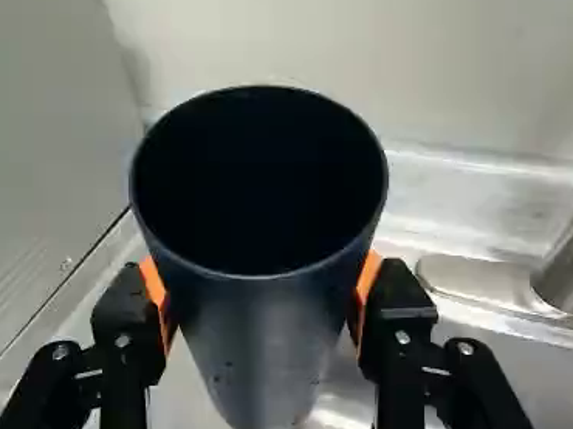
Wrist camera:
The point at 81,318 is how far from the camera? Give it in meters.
Depth: 0.38 m.
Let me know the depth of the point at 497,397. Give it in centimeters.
That's 11 cm.
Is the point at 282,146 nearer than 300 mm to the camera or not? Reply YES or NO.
YES
